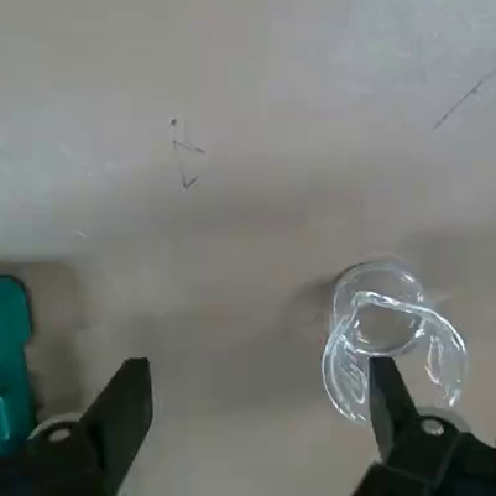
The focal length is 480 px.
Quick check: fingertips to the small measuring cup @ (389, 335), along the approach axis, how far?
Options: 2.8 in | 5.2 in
2.8 in

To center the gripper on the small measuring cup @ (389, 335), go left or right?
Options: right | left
right

